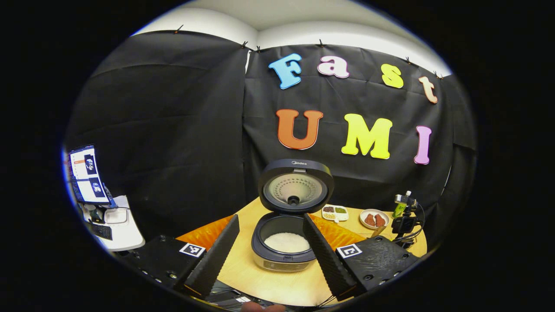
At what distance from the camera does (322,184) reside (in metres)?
0.352

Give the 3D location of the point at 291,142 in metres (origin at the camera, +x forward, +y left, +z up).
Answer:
(0.908, -0.096, 0.112)

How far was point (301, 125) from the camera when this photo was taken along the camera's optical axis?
872 millimetres

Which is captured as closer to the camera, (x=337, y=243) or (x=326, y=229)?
(x=337, y=243)

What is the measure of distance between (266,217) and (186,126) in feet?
2.192

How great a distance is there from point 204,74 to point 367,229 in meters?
1.305

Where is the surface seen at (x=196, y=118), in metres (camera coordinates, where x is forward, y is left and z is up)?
(0.671, 0.463, 0.253)

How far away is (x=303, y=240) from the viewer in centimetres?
40.5

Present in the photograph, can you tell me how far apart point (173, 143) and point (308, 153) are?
0.818 metres

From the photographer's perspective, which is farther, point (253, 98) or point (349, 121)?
point (253, 98)

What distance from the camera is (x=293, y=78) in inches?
32.66

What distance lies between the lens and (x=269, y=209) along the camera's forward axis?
0.441 metres

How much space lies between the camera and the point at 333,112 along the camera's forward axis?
2.574ft

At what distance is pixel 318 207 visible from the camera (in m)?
0.405

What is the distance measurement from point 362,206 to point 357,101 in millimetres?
791

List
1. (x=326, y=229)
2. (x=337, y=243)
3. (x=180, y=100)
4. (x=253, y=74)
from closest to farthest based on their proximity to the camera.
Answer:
(x=337, y=243)
(x=326, y=229)
(x=180, y=100)
(x=253, y=74)

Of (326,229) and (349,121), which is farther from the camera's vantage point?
(349,121)

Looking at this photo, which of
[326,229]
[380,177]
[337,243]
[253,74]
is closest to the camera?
[337,243]

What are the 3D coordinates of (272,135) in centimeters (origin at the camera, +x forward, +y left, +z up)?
(94.1, 2.9, 16.7)

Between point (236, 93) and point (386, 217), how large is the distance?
127.7 cm

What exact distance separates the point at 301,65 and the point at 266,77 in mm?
292

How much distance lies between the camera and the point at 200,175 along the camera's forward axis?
0.751m

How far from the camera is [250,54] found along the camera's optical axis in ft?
2.828
